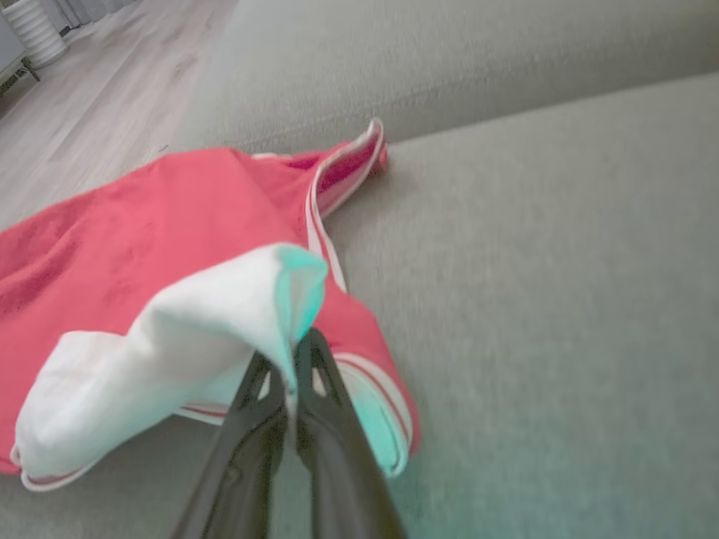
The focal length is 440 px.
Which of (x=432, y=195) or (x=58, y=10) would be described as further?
(x=58, y=10)

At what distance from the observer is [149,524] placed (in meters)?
0.145

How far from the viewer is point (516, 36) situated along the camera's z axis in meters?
0.414

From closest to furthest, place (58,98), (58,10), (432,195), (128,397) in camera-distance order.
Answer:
(128,397) → (432,195) → (58,98) → (58,10)

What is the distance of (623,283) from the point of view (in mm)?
177

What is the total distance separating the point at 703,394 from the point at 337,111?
14.36 inches

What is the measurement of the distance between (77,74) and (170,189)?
2.626 meters

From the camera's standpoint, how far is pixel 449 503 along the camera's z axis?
0.134 metres

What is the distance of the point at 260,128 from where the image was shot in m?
0.445

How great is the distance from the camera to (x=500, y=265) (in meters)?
0.196

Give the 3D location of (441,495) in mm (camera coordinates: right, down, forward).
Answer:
(25, 70, 135)

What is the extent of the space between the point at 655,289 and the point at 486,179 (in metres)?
0.097

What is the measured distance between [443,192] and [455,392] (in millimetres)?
120

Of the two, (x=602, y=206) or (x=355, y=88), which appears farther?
(x=355, y=88)

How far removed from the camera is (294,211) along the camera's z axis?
23.4 cm

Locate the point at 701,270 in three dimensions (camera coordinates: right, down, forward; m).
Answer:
(0.122, 0.001, 0.175)

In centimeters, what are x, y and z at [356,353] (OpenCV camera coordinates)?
(-0.1, 2.8, 14.5)

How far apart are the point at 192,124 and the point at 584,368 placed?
1.567ft

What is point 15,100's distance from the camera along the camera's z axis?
2278 mm

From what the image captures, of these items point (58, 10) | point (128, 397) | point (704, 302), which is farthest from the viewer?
point (58, 10)

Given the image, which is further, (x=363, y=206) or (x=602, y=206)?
(x=363, y=206)

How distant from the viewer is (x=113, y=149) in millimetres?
1405

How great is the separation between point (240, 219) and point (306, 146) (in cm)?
22.5
